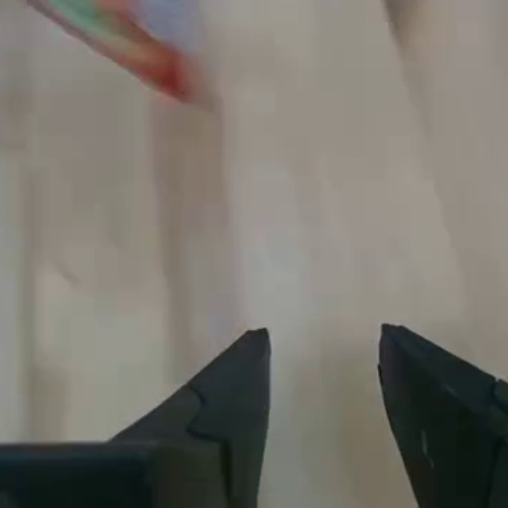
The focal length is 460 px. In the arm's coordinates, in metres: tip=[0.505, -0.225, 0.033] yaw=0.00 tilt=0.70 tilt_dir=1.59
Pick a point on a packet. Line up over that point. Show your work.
Packet: pixel (113, 34)
Going straight down, the gripper lands at: (315, 355)
Gap right in the picture ≈ -0.075 m
Gap up in the picture ≈ 0.124 m
Picture right, in the arm's axes = (cos(yaw), sin(yaw)) = (cos(0.00), sin(0.00)) = (1.000, 0.000)
Picture up, in the arm's axes = (-sin(yaw), cos(yaw)) = (0.000, 1.000)
Move = gap right × picture right + gap up × picture up = -0.075 × (1.000, 0.000) + 0.124 × (0.000, 1.000) = (-0.075, 0.124) m
New position = tip + move = (0.505, -0.225) + (-0.075, 0.124) = (0.430, -0.101) m
Length of the move = √((-0.075)² + 0.124²) = 0.145 m
Lined up already (within 0.02 m)? 0.145 ≥ 0.02, so no
